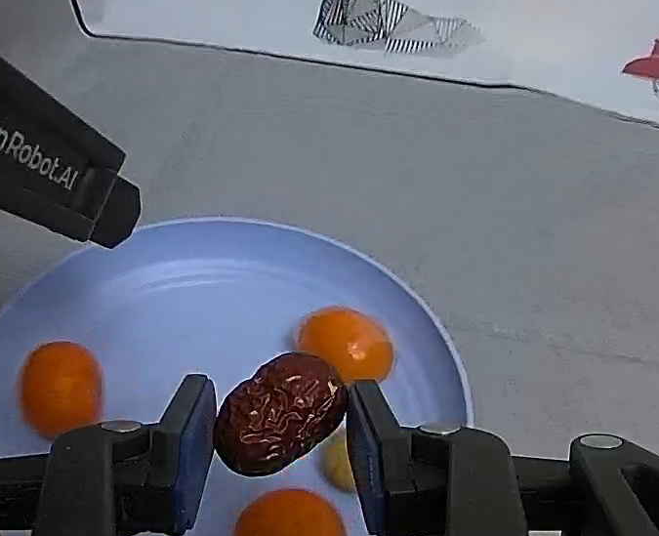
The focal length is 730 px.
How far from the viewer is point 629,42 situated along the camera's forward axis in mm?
501

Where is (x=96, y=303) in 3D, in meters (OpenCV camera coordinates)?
(-0.103, 0.016, 0.312)

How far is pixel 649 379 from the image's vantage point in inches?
12.20

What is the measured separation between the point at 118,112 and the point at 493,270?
0.248 meters

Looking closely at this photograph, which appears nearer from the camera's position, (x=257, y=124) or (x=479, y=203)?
(x=479, y=203)

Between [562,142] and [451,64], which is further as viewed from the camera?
[451,64]

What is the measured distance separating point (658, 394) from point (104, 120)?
0.348 m

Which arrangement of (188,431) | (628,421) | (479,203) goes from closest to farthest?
(188,431), (628,421), (479,203)

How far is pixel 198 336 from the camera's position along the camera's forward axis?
0.309 m

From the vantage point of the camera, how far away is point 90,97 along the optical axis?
1.477 ft

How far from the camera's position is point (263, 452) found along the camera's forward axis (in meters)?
0.132

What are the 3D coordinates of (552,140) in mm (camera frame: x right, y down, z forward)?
(139, -78, 435)

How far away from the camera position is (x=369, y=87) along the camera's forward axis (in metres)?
0.466

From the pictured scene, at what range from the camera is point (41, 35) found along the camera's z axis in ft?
1.506

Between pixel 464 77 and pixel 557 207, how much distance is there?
0.132 meters

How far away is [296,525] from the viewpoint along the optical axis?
229mm

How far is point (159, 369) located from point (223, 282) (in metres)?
0.053

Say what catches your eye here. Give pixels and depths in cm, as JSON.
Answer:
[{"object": "plate", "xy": [192, 273], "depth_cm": 33.0}]
